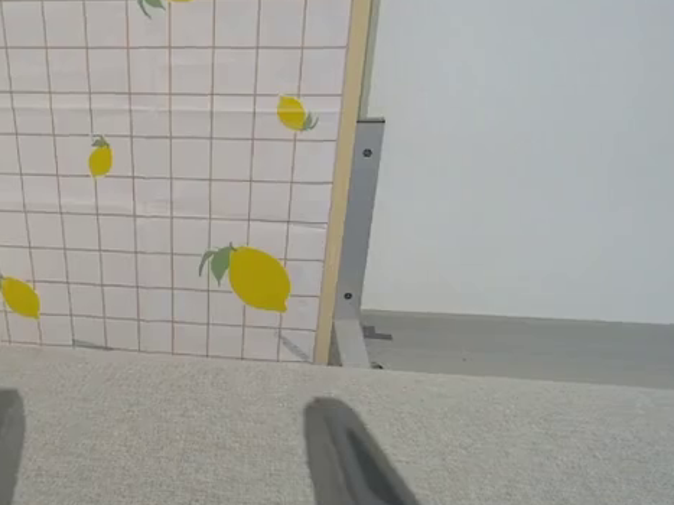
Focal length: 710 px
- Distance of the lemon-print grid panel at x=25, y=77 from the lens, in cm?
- 82.4cm
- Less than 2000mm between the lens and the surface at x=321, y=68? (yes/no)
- yes
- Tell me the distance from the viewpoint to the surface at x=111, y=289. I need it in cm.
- 93.5cm
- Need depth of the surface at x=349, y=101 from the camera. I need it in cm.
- 86.4cm
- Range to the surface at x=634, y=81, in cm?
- 107.5cm
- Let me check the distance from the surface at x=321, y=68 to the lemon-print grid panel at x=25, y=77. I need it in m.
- 0.348m
